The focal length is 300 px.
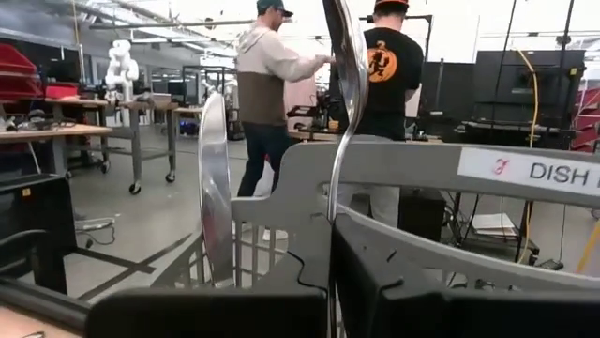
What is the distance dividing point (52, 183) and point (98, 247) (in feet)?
1.779

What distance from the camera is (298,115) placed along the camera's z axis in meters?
2.822

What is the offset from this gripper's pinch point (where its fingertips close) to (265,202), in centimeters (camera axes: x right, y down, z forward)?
(-3.1, 0.0, 6.5)

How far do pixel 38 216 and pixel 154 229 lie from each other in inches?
29.94

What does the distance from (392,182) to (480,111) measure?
2589mm

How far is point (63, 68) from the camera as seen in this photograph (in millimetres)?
3793

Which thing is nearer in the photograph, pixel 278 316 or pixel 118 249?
pixel 278 316

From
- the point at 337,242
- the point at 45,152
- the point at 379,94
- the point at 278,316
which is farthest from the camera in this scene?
the point at 45,152

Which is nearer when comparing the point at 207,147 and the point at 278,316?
the point at 278,316

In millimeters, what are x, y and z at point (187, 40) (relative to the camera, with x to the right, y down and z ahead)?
(-1966, -2226, 5196)

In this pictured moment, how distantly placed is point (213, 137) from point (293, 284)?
13.1 centimetres

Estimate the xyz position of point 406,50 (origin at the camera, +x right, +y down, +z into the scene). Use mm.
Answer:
(542, -615, 1551)

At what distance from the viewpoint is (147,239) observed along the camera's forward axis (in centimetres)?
226.8

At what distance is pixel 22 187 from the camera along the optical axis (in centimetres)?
171.9

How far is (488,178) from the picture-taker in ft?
0.427

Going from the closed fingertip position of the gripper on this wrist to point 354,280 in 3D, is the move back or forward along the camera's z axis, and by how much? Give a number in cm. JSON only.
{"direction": "back", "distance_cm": 3.6}

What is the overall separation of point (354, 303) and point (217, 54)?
6031 mm

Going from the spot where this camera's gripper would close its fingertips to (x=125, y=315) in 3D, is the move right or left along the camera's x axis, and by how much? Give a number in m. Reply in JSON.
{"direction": "left", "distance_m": 0.031}

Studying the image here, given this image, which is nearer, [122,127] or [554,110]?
[554,110]

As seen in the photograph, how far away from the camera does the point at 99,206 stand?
2870 millimetres

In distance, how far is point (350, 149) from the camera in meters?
0.156

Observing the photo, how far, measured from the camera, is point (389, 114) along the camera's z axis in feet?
5.358

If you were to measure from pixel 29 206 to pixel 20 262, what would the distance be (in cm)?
188.6

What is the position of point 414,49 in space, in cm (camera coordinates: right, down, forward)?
(59.4, -62.8, 157.0)

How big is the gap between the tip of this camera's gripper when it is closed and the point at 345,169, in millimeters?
54

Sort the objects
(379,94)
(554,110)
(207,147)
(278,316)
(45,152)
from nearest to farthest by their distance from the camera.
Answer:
(278,316) → (207,147) → (379,94) → (554,110) → (45,152)

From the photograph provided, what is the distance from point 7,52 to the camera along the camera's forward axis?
332.7 centimetres
